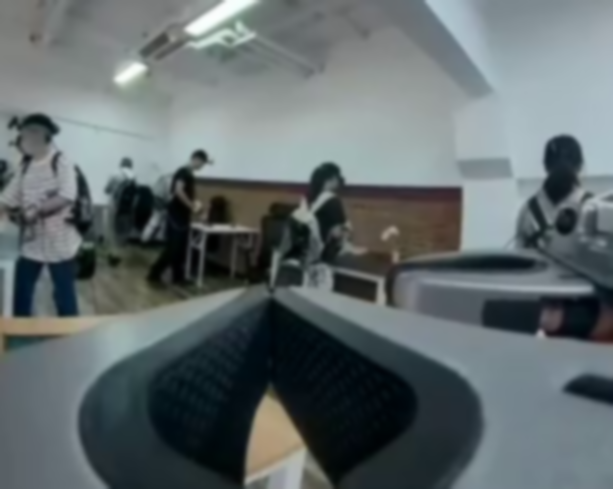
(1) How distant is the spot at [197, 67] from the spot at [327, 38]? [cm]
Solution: Straight line: 222 cm.
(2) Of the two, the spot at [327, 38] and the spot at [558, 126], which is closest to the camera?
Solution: Looks like the spot at [558, 126].
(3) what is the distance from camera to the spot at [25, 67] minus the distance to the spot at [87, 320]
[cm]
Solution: 285 cm behind.
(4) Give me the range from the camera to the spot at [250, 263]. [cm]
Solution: Estimated at 433 cm.
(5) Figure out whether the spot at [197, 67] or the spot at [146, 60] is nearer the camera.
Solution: The spot at [146, 60] is closer to the camera.
